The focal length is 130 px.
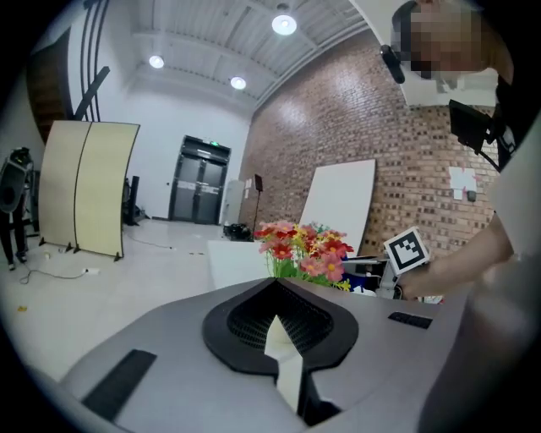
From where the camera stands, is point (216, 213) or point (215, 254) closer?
point (215, 254)

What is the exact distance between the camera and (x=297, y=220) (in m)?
2.182

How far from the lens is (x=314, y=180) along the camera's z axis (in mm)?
1865

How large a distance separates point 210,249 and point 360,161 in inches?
70.29

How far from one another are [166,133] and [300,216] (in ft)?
17.301

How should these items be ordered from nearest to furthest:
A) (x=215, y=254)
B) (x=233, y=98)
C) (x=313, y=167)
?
(x=215, y=254) → (x=313, y=167) → (x=233, y=98)

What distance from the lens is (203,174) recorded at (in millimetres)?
4410

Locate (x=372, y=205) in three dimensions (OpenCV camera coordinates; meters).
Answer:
(1.128, -0.105, 1.260)

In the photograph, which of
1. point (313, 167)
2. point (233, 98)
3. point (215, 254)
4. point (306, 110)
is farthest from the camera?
point (233, 98)

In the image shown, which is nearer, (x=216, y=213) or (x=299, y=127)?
(x=299, y=127)

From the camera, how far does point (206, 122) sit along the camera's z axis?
3.977 meters

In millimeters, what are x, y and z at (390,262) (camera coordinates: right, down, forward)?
(207, 85, 175)

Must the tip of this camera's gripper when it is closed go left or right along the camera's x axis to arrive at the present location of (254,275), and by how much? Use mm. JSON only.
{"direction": "left", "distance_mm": 71}

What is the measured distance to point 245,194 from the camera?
420.4 centimetres

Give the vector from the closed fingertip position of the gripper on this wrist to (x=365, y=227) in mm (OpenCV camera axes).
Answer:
(923, 69, 1031)

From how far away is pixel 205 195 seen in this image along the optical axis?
14.993 ft

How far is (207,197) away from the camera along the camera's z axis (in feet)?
15.144

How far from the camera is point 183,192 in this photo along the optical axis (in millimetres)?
4062

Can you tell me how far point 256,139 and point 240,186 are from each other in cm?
180.0

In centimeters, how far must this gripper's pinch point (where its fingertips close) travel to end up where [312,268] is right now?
5.6

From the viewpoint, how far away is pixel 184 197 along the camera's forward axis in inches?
162.51

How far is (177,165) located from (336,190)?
498.7cm

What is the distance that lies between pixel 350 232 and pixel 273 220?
1.732 meters

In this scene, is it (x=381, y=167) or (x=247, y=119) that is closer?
(x=381, y=167)

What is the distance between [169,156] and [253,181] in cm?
321.1

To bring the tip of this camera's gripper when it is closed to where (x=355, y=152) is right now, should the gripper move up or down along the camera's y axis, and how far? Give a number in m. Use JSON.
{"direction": "up", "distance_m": 0.890}

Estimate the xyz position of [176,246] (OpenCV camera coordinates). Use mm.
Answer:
(-1876, 604, 2072)
